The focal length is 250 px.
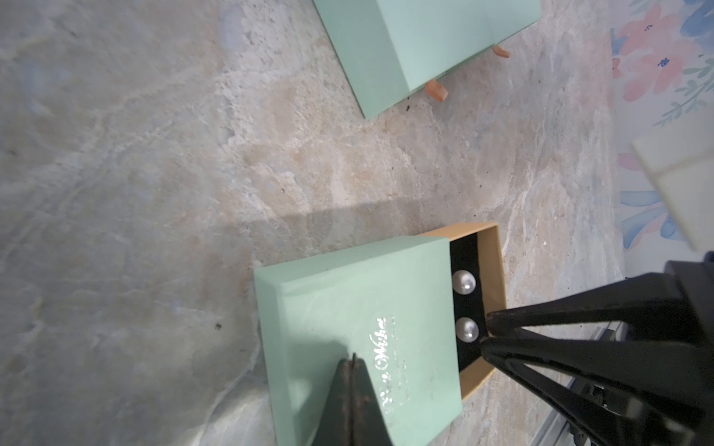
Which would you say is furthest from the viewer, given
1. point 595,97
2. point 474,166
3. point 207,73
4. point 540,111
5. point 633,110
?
point 633,110

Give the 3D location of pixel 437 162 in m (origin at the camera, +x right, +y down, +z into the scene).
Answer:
(0.060, -0.042, 0.176)

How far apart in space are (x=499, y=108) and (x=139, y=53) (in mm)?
256

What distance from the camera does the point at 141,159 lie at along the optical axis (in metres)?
0.088

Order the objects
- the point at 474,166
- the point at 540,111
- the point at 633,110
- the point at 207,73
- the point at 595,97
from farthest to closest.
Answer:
the point at 633,110, the point at 595,97, the point at 540,111, the point at 474,166, the point at 207,73

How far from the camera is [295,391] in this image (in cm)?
8.0

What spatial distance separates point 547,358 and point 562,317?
0.024 metres

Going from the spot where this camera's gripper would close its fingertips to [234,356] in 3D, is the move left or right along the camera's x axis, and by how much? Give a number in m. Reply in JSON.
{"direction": "left", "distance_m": 0.049}

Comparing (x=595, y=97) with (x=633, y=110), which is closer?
(x=595, y=97)

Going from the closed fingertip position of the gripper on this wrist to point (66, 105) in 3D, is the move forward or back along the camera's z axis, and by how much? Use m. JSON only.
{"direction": "back", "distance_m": 0.017}

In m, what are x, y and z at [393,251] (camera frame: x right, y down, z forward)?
(0.017, 0.010, 0.106)

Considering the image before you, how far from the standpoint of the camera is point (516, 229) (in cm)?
24.5

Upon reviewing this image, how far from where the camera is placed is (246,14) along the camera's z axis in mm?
107

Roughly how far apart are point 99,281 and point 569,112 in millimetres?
477

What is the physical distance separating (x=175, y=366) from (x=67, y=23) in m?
0.113

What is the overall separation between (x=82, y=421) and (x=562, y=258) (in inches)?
16.50

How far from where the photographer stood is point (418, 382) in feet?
0.360

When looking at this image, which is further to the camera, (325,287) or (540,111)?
(540,111)

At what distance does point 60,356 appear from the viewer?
0.077 m

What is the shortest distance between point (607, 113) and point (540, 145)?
308 mm

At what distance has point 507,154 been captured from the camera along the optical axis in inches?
9.33

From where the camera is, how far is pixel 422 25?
0.381ft

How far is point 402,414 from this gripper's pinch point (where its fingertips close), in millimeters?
33

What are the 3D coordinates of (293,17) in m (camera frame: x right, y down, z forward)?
(-0.028, -0.093, 0.119)

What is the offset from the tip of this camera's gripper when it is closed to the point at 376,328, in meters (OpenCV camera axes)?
(0.009, -0.013, 0.002)

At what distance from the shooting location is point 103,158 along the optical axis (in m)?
0.083

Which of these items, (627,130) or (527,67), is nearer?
(527,67)
